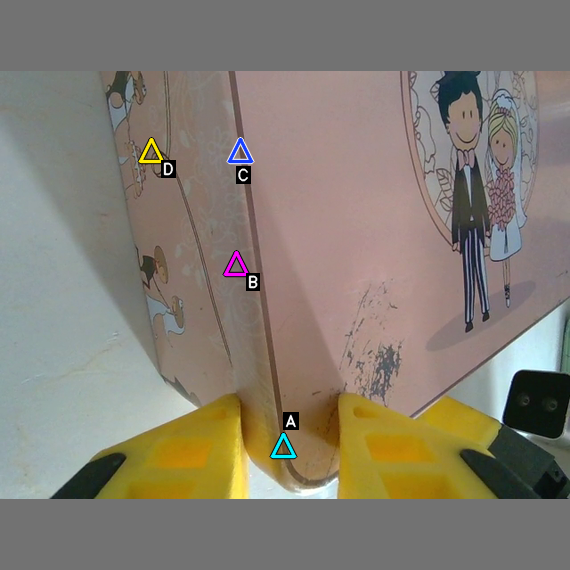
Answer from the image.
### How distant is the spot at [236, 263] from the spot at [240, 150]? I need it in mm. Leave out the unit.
24

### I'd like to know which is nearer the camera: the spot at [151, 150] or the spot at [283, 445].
spot at [283, 445]

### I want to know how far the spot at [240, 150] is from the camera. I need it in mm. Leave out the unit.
73

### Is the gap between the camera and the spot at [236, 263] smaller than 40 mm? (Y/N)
N

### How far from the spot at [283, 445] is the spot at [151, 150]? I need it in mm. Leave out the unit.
90

